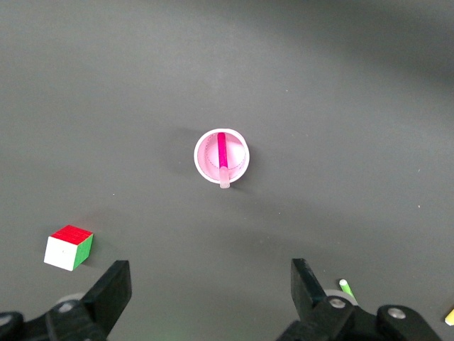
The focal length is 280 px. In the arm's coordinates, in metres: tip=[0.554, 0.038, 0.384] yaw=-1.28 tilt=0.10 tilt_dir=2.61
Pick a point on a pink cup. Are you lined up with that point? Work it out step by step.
Pink cup: at (206, 152)
Spot straight below the gripper: (238, 173)
Gap right in the picture ≈ -0.062 m
Gap up in the picture ≈ 0.046 m
Picture right, in the arm's axes = (cos(yaw), sin(yaw)) = (cos(-1.28), sin(-1.28)) = (0.287, -0.958)
Picture up, in the arm's axes = (-sin(yaw), cos(yaw)) = (0.958, 0.287)
Move = gap right × picture right + gap up × picture up = -0.062 × (0.287, -0.958) + 0.046 × (0.958, 0.287) = (0.026, 0.073) m
Goal = tip + move = (0.554, 0.038) + (0.026, 0.073) = (0.580, 0.111) m
Distance to move = √(0.026² + 0.073²) = 0.077 m
Lined up (within 0.02 m)? 0.077 ≥ 0.02, so no
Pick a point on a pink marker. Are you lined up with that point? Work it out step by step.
Pink marker: at (224, 179)
Spot straight below the gripper: (238, 173)
Gap right in the picture ≈ -0.019 m
Gap up in the picture ≈ 0.007 m (measured in the arm's xy plane; from this camera angle, the point appears below the landing spot)
Picture right, in the arm's axes = (cos(yaw), sin(yaw)) = (cos(-1.28), sin(-1.28)) = (0.287, -0.958)
Picture up, in the arm's axes = (-sin(yaw), cos(yaw)) = (0.958, 0.287)
Move = gap right × picture right + gap up × picture up = -0.019 × (0.287, -0.958) + 0.007 × (0.958, 0.287) = (0.001, 0.020) m
Goal = tip + move = (0.554, 0.038) + (0.001, 0.020) = (0.555, 0.058) m
Distance to move = √(0.001² + 0.020²) = 0.02002 m
Lined up (within 0.02 m)? 0.02002 ≥ 0.02, so no
